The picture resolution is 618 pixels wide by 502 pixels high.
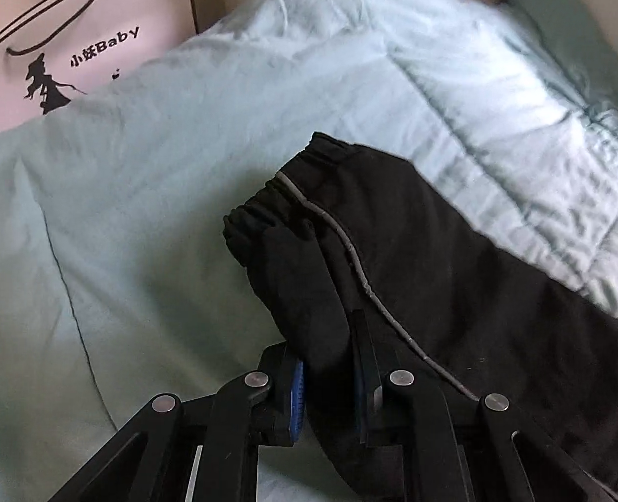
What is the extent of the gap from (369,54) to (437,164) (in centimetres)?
13.9

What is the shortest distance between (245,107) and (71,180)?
0.147 metres

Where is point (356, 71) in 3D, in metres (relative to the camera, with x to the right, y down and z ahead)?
(0.041, -0.162, 0.242)

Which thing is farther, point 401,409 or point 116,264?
point 116,264

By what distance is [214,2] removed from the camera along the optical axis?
1.088ft

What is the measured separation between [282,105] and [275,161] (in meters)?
0.053

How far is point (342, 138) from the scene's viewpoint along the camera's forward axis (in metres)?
0.215

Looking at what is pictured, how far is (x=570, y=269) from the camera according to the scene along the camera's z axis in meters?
0.178

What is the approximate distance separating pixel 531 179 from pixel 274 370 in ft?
0.859

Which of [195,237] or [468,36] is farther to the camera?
[468,36]

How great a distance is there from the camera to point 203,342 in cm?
15.2

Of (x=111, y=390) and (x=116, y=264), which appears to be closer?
(x=111, y=390)

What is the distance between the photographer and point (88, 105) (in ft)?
0.633

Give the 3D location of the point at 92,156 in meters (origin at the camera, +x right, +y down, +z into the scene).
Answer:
(-0.167, -0.069, 0.183)

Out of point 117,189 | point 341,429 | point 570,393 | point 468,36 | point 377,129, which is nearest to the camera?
point 341,429

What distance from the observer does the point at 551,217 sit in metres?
0.198

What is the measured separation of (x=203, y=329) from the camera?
15.5 cm

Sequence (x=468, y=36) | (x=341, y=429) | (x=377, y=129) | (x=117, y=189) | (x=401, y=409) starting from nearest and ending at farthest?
(x=401, y=409) < (x=341, y=429) < (x=117, y=189) < (x=377, y=129) < (x=468, y=36)

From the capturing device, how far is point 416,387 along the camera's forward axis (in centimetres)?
6.7

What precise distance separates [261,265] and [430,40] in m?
0.338

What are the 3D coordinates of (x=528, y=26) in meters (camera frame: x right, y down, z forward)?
(0.428, -0.447, 0.367)

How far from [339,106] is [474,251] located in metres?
0.152

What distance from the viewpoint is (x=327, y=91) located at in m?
0.229
